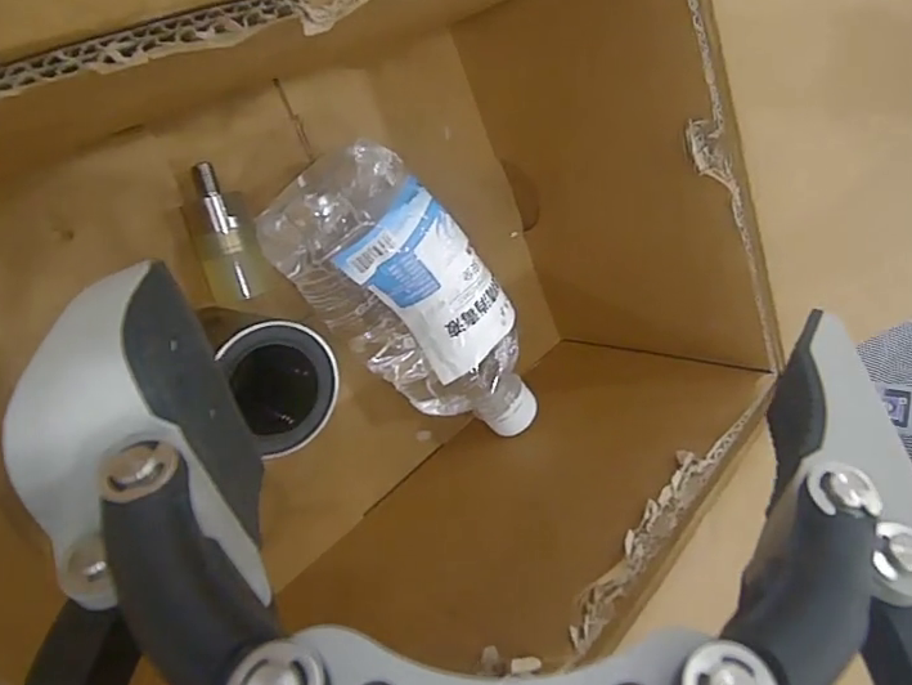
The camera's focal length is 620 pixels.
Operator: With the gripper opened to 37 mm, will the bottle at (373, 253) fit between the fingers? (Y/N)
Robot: N
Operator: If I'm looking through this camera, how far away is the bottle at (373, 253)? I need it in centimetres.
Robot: Approx. 26 cm
